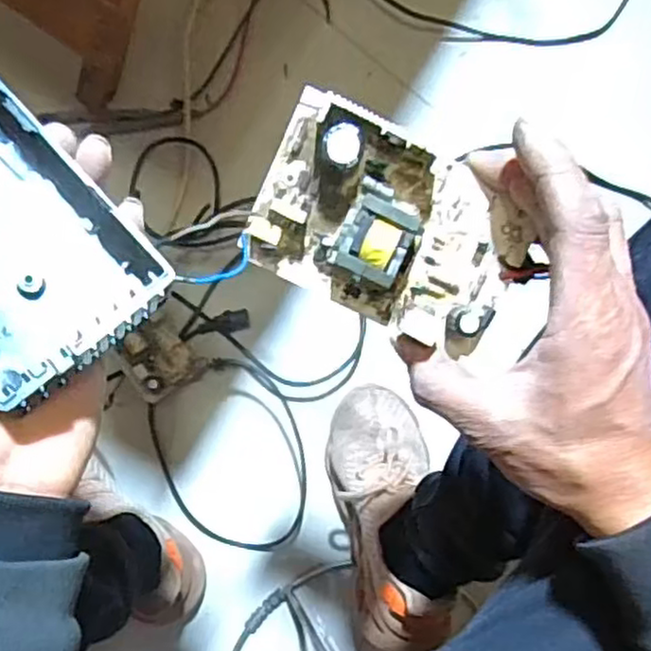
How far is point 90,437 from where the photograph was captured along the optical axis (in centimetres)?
28.5

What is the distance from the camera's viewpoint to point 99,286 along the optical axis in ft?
0.938

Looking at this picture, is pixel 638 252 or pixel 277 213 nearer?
pixel 277 213

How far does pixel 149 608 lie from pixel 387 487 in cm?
26.1

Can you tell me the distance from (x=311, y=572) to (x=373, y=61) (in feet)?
1.892

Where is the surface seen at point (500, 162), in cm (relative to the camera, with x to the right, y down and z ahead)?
(7.6, -6.9, 32.7)

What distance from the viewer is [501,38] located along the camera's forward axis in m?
0.851

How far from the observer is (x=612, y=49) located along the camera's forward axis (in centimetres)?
89.5

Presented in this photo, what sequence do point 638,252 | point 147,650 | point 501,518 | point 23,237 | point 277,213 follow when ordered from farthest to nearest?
point 147,650 > point 501,518 > point 638,252 > point 277,213 > point 23,237

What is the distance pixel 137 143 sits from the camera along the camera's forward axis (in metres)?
0.784

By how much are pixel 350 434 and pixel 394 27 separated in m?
0.452

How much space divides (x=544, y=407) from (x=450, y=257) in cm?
8.6

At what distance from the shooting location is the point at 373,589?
67.7 cm

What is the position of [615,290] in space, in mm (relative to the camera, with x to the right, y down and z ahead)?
(115, -11, 291)

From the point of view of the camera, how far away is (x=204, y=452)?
763mm

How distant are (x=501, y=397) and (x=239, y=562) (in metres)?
0.533

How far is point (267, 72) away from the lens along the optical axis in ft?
2.651

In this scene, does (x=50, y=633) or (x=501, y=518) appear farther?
(x=501, y=518)

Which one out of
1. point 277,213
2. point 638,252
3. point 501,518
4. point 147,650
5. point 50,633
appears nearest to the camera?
point 50,633

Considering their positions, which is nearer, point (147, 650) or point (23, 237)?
point (23, 237)

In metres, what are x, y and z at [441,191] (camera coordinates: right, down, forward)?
(0.053, -0.059, 0.339)

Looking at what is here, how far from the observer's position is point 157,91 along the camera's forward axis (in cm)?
79.1

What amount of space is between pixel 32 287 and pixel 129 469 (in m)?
0.501
